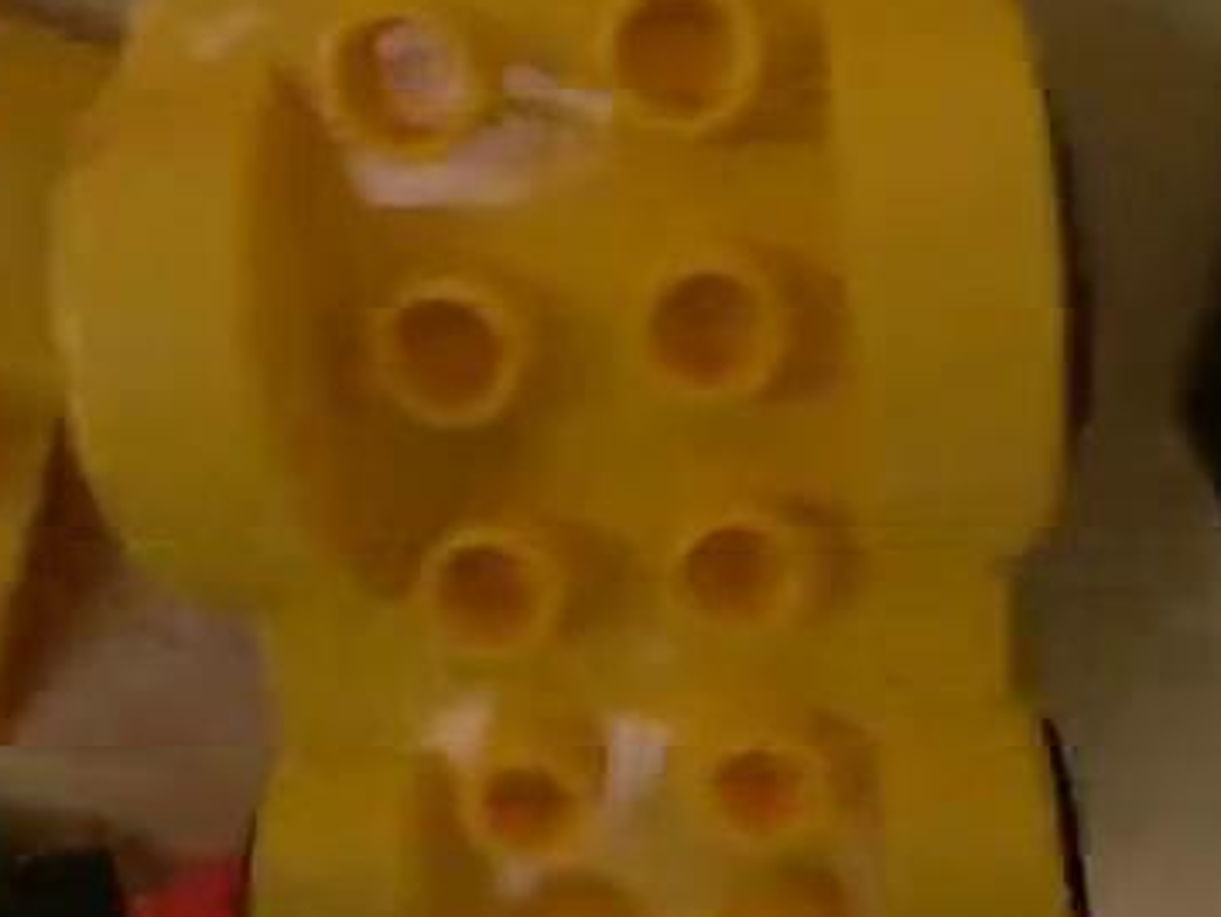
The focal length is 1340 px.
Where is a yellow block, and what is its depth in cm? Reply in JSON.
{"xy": [566, 295], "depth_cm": 8.3}
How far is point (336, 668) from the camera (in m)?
0.09
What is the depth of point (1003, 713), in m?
0.09
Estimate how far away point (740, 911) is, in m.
0.10
